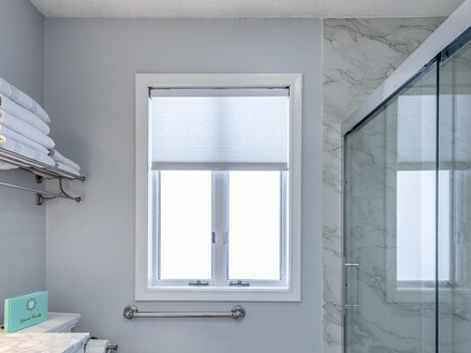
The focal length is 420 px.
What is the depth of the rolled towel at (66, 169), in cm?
185.2
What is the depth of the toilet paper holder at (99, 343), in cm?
208.0
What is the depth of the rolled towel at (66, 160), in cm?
181.2
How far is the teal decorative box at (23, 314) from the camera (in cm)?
163.0
